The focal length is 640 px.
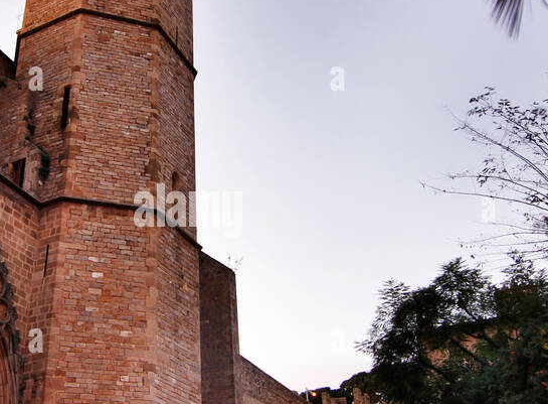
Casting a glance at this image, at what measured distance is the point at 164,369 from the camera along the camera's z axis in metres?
10.5

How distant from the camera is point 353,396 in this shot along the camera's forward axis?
31250 millimetres

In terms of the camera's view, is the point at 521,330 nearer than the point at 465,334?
Yes

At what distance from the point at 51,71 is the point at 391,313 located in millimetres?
14072

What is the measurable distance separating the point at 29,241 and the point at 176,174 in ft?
11.4

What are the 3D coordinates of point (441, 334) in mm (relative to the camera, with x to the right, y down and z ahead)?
(5234, 4312, 21018)

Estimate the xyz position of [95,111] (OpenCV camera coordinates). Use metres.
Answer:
(-3.51, -1.74, 12.18)

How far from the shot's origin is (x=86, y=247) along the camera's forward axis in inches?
419

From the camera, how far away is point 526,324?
11.9 meters

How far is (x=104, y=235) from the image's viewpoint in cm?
1090

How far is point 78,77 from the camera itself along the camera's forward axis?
1239 centimetres

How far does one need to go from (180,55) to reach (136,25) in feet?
4.25

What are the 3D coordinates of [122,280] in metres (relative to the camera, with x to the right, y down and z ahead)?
(-2.64, 1.36, 10.65)

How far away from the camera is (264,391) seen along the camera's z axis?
20.4m

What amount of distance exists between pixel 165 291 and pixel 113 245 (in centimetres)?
127

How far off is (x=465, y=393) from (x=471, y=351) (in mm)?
6682

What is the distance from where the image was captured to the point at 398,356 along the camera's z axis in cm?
2144

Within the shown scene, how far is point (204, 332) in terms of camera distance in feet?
60.7

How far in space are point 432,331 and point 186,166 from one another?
11526 millimetres
